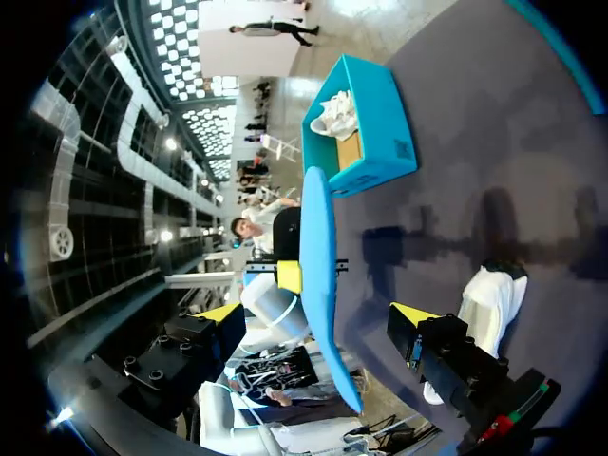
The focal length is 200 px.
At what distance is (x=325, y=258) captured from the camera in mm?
116

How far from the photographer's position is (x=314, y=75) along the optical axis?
2798 millimetres

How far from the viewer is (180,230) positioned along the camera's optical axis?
20.652 ft

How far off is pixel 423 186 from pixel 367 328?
49.2 centimetres

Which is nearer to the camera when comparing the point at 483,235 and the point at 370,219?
the point at 483,235

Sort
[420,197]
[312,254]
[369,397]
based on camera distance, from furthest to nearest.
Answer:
1. [369,397]
2. [420,197]
3. [312,254]

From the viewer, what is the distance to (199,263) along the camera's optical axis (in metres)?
6.581

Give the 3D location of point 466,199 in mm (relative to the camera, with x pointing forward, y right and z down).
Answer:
(272, 258, -58)

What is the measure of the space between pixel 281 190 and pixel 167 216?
4297 mm

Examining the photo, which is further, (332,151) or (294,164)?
(294,164)

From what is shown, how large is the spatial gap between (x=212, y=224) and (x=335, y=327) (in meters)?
7.371

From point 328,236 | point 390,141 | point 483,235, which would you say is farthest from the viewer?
point 390,141

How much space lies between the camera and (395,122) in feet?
1.168

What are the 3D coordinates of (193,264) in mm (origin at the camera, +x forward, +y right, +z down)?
(6503, -4722, 1176)

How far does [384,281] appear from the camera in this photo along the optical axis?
0.524 m

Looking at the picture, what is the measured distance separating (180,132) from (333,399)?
8.974 meters

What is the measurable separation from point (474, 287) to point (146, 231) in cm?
688.2

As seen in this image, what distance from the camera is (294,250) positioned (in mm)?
277

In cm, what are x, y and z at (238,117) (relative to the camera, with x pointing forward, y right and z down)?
(599.2, -285.9, -423.6)

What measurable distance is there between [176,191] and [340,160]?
728.0 cm

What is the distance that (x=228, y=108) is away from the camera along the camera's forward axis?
18.692 ft

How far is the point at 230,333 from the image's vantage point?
9.0 centimetres

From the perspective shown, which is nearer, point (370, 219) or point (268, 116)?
point (370, 219)
